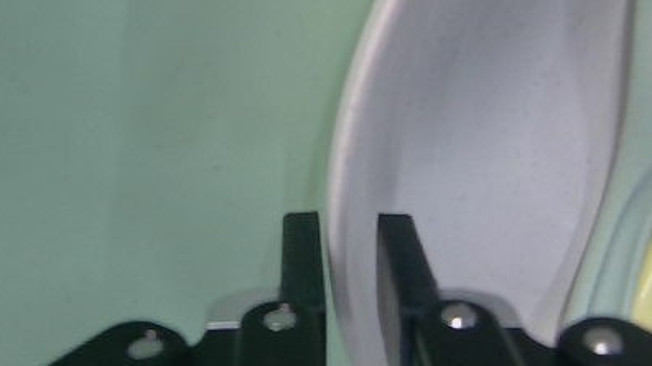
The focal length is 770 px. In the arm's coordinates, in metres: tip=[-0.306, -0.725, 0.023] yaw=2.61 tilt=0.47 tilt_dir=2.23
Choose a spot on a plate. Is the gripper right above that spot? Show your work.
Plate: pixel (478, 116)
Spot straight below the gripper: (352, 263)
Gap right in the picture ≈ 0.037 m
Gap up in the picture ≈ 0.023 m
Picture right, in the arm's axes = (cos(yaw), sin(yaw)) = (cos(2.61), sin(2.61)) = (-0.862, 0.507)
Picture up, in the arm's axes = (-sin(yaw), cos(yaw)) = (-0.507, -0.862)
Move = gap right · picture right + gap up · picture up = 0.037 · (-0.862, 0.507) + 0.023 · (-0.507, -0.862) = (-0.044, -0.001) m
New position = tip + move = (-0.306, -0.725) + (-0.044, -0.001) = (-0.350, -0.726) m
Length of the move = √((-0.044)² + (-0.001)²) = 0.044 m
Lined up (within 0.02 m)? 0.044 ≥ 0.02, so no
